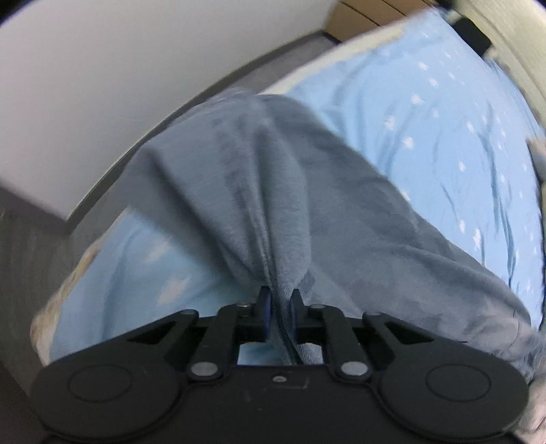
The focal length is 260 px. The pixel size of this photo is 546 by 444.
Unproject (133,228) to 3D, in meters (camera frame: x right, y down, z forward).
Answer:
(-0.164, -0.006, 0.251)

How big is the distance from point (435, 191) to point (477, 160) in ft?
0.681

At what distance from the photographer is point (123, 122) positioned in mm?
603

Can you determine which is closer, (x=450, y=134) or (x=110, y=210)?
(x=450, y=134)

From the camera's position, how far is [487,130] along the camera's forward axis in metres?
0.463

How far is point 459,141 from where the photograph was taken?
0.406 meters

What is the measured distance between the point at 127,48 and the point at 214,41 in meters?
0.328

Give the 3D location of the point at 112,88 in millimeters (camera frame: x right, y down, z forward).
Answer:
(-433, -373, 470)

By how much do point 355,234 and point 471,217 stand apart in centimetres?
29.7

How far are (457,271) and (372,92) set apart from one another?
308mm

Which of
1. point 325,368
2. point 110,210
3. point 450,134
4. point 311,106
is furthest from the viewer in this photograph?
point 110,210

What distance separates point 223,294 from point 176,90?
2.507 feet

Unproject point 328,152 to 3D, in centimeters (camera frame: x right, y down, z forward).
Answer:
(5.2, -8.8, 26.4)

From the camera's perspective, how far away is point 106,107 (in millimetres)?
499

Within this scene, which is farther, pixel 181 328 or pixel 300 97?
pixel 300 97

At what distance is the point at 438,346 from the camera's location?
63mm

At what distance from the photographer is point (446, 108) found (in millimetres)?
421

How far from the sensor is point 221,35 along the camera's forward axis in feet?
2.081

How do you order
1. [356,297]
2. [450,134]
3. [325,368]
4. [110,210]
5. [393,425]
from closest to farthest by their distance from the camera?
1. [393,425]
2. [325,368]
3. [356,297]
4. [450,134]
5. [110,210]

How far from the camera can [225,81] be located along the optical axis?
2.887ft

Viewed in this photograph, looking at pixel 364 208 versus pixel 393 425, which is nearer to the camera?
pixel 393 425

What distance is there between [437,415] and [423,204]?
36.7 cm

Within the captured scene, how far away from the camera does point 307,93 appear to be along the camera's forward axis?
33.8 centimetres
